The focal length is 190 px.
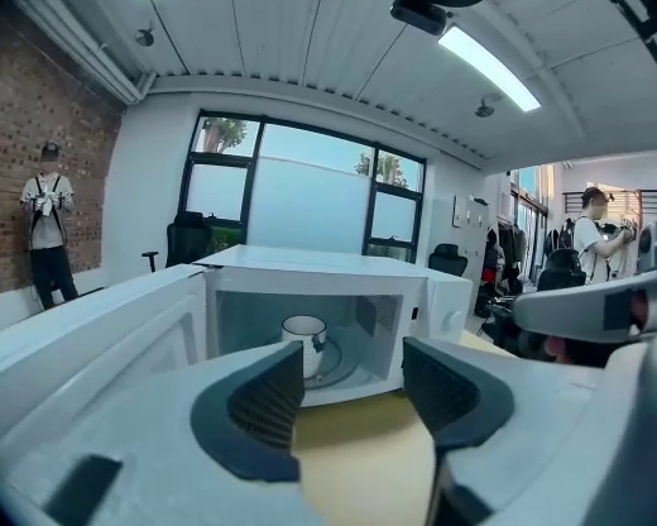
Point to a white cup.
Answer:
(305, 338)

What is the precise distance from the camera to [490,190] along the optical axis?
2787 millimetres

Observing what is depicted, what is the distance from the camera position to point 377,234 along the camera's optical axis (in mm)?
2779

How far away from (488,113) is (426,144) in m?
1.333

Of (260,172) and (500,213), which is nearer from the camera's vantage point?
(260,172)

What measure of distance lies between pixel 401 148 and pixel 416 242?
154.3 centimetres

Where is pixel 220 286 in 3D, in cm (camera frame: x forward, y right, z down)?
(22.4, -13.5, 3.0)

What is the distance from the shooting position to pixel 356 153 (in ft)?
8.320

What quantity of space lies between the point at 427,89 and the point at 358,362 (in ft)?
8.702

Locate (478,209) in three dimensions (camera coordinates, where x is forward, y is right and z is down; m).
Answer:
(2.284, 2.227, -0.788)

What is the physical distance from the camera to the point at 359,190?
2.629 metres

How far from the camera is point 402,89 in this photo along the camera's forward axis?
63.46 inches

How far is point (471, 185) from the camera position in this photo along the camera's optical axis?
105.07 inches

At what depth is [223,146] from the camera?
2171 mm

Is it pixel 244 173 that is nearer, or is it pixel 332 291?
pixel 332 291

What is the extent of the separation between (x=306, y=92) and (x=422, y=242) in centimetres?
269.5

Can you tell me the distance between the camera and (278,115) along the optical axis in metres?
2.152
